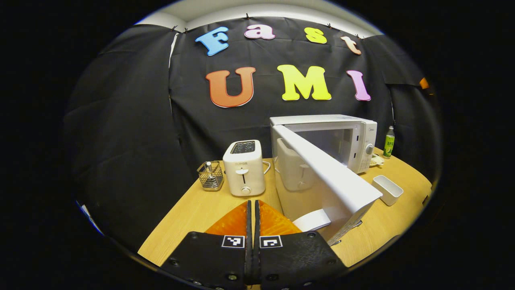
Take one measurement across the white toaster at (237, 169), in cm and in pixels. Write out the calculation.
Real size ≈ 11.5 cm
Opposite edges: (224, 171), (263, 166)
Size in pixels = √((263 - 224)² + (171 - 166)²) = 39 px
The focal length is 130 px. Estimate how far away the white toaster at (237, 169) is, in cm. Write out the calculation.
Distance from the camera = focal length × real size / size in pixels = 130 × 11.5 / 39 = 38.3 cm
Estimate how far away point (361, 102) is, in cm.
66.1
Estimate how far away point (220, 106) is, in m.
0.704
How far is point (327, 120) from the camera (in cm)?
35.2
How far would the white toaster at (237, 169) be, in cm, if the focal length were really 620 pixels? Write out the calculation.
Distance from the camera = focal length × real size / size in pixels = 620 × 11.5 / 39 = 182.8 cm
